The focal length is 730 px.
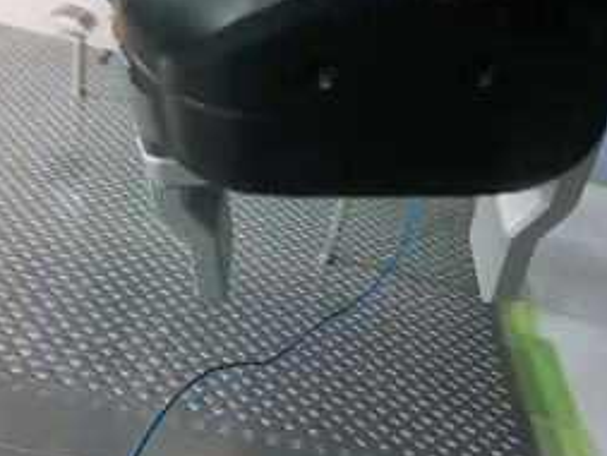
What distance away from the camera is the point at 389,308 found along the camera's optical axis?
747 mm

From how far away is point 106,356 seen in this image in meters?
0.600

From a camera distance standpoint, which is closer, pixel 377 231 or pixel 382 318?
pixel 382 318

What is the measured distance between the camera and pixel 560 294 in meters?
0.857

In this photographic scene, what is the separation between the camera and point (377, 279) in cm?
78.5

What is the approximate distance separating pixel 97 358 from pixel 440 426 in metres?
0.297

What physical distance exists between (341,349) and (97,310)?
0.738 ft

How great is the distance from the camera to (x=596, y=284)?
904 mm

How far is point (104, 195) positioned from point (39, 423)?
316mm

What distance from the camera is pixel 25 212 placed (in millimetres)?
733

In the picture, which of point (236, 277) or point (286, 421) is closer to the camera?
point (286, 421)

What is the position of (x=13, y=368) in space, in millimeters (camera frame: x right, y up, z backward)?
(-227, -110, -567)

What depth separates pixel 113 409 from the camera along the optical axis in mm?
558

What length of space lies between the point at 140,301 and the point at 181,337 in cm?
5.6

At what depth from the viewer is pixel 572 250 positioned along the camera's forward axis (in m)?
0.958

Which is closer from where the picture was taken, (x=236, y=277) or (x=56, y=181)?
(x=236, y=277)

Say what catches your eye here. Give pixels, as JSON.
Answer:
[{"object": "blue cable", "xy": [262, 366]}]

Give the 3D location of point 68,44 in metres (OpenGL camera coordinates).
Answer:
(-0.343, 0.267, -1.077)
